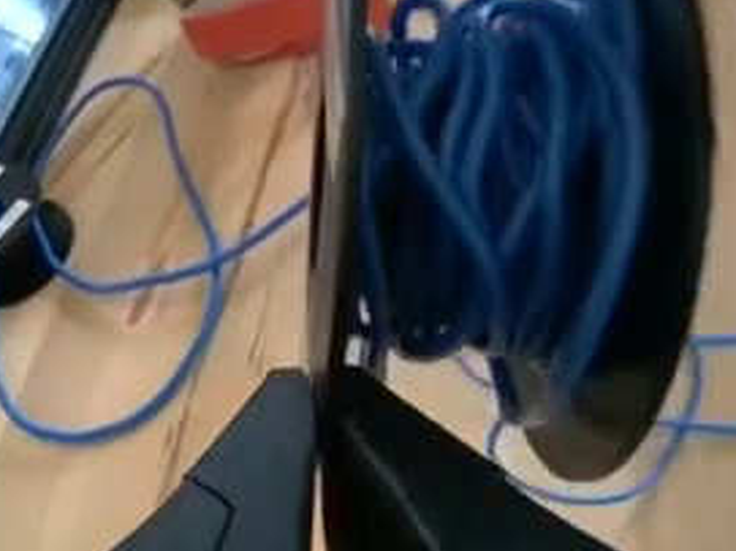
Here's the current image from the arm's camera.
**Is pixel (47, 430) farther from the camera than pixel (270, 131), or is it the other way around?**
pixel (270, 131)

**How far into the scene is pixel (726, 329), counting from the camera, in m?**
0.32 m

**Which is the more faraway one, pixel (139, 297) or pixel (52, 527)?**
pixel (139, 297)

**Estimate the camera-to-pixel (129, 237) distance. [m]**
0.43 m

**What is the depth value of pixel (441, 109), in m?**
0.11 m

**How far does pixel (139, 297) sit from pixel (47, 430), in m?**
0.07 m

